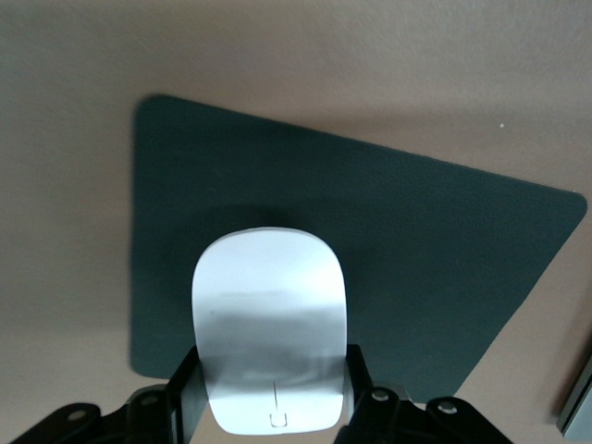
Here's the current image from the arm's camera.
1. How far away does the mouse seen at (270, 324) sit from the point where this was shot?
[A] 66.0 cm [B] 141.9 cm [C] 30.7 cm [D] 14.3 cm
D
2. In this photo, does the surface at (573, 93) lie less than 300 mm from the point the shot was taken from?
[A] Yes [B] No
A
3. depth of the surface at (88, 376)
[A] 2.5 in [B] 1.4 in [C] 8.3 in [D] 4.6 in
C
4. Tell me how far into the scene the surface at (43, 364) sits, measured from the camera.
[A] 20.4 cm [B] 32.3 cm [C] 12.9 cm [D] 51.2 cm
A
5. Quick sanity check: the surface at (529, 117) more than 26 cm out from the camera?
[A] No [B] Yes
A
